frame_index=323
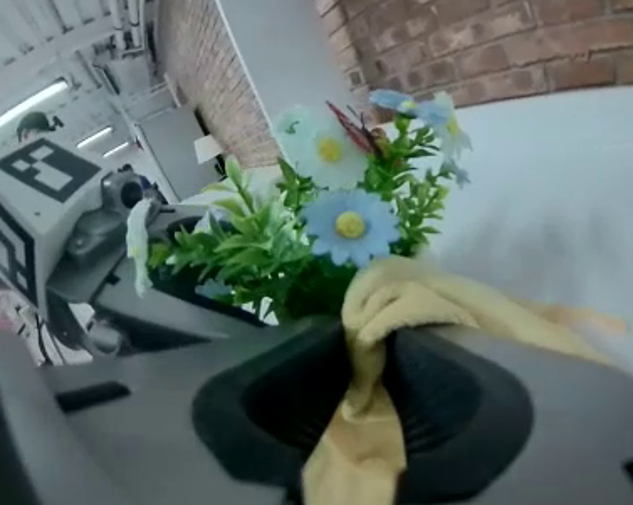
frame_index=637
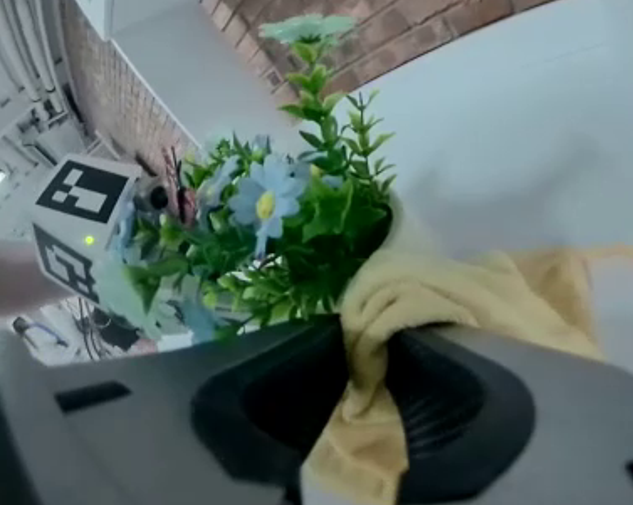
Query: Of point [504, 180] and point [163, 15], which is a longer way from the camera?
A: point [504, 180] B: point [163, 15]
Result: B
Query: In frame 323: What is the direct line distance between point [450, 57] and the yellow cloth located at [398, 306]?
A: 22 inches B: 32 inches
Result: A
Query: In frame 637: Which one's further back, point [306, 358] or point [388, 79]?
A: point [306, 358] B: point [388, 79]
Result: B
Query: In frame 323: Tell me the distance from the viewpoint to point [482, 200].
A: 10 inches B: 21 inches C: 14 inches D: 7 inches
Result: A
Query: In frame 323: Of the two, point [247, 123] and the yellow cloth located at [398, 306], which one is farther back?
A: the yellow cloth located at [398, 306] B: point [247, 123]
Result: B
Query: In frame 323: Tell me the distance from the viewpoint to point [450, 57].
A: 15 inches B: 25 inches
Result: A
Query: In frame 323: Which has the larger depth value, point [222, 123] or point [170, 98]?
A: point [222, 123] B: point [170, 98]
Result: B
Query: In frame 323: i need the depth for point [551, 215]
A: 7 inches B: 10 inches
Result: A
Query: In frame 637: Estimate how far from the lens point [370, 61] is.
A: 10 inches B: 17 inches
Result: B
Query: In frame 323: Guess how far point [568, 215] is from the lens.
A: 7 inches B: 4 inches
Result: A
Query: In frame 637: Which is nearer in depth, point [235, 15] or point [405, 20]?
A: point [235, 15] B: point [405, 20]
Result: B
